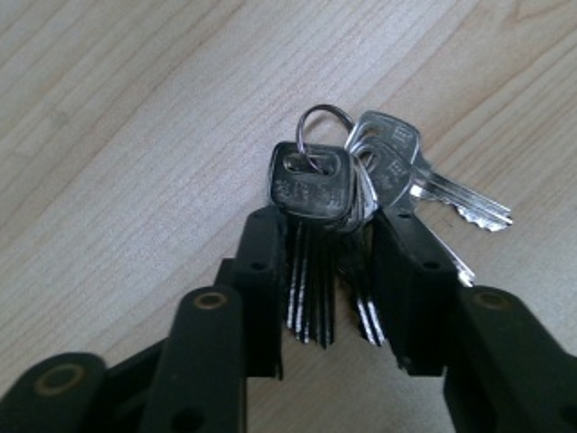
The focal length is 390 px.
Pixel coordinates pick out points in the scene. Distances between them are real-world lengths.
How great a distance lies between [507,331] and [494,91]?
7.6 centimetres

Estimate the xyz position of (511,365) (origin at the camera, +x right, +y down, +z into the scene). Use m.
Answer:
(0.031, 0.021, 0.054)

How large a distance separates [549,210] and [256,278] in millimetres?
89

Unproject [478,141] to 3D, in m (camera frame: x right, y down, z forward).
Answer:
(0.054, -0.021, 0.110)

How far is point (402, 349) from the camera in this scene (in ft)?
0.25

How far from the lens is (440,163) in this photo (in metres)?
0.11

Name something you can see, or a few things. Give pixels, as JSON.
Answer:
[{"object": "single split ring", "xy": [323, 121]}]

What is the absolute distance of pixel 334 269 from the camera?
0.09 meters

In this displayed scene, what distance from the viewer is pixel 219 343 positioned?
0.06m

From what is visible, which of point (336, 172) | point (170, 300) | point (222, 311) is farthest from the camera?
point (170, 300)

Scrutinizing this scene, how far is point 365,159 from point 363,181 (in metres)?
0.01

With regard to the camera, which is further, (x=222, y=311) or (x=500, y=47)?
(x=500, y=47)

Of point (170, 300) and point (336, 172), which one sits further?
point (170, 300)

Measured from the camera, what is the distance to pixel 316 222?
0.297ft

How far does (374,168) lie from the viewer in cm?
9.7

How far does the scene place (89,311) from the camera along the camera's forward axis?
11.3cm

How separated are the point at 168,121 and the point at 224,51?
0.084ft

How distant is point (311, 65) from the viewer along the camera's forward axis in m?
0.11
